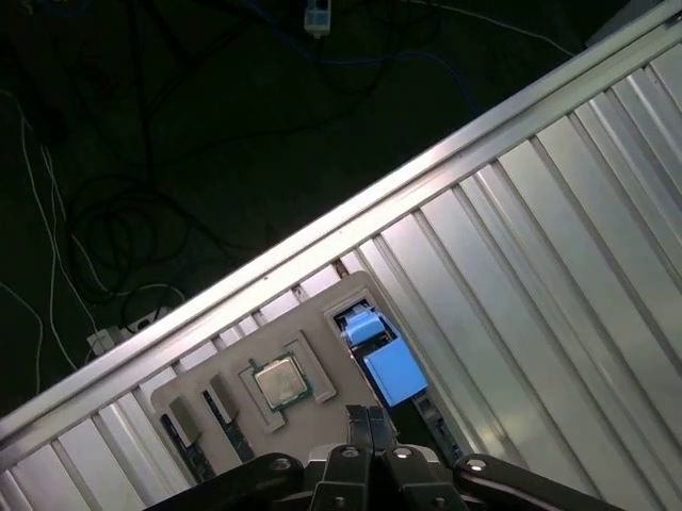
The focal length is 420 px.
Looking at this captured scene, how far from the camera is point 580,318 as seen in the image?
1.170 feet

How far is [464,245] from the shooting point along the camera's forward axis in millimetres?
357

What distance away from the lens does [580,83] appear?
0.362 meters

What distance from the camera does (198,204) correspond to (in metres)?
1.192

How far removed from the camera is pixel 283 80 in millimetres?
1196

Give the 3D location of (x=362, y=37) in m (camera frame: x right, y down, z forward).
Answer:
(0.063, -0.641, 1.201)

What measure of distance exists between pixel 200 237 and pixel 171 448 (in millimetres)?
907

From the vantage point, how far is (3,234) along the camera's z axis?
120.1 centimetres

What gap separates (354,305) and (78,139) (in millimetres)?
1221

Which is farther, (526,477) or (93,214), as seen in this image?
(93,214)

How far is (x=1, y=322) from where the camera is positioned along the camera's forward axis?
1197mm

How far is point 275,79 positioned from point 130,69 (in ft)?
1.355

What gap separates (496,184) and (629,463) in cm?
26.3

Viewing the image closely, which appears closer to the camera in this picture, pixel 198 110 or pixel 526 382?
pixel 526 382

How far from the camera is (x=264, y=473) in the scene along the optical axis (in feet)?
0.343

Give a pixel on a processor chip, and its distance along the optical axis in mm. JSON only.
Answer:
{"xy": [279, 381], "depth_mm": 332}

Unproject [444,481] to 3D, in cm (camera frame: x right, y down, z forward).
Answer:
(2.5, 5.3, 10.0)

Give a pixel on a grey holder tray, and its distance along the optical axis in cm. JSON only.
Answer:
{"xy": [320, 303], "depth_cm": 34.7}
